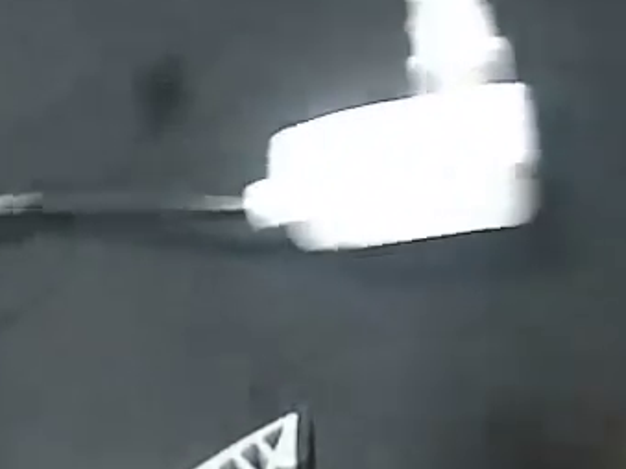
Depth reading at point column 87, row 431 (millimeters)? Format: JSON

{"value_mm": 197}

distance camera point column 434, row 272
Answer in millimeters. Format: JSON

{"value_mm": 191}

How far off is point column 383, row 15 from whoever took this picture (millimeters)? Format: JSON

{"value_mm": 222}

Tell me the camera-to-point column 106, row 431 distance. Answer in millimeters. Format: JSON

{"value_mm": 196}

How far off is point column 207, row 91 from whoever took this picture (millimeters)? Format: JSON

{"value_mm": 225}

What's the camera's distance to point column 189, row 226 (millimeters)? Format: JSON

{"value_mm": 211}

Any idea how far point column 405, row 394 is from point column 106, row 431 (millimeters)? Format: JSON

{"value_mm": 71}

